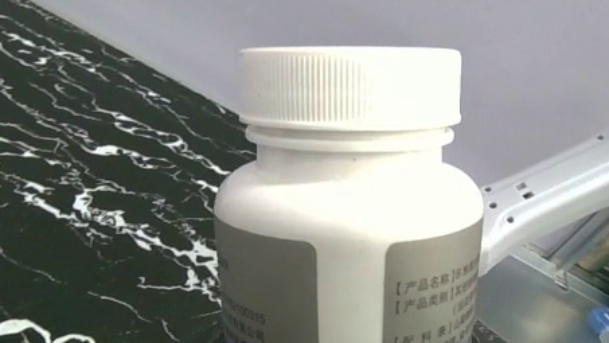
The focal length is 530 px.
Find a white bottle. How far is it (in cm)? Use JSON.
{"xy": [347, 232], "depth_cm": 8.0}
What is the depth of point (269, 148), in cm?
8.7
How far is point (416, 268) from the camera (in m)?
0.083
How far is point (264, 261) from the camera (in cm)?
8.5
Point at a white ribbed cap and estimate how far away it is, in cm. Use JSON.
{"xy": [303, 88], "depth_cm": 7.9}
